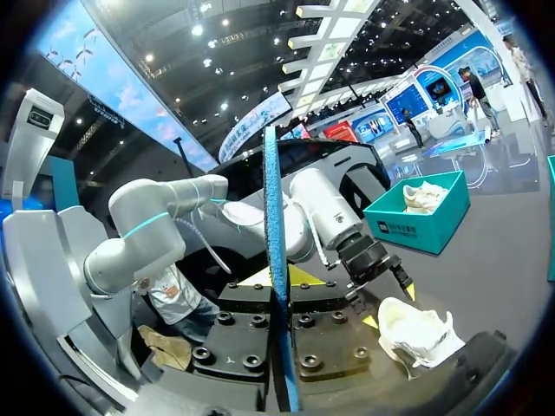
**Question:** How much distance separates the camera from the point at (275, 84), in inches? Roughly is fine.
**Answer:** about 243 inches

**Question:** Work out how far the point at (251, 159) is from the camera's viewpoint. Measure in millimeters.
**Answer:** about 2717 millimeters

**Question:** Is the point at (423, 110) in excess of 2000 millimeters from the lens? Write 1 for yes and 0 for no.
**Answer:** 1

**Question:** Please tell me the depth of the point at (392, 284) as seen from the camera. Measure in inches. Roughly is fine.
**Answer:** about 16 inches

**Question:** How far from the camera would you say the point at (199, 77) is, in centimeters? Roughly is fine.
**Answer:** about 431 centimeters

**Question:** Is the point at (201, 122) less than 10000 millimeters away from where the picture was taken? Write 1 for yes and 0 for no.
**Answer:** 1

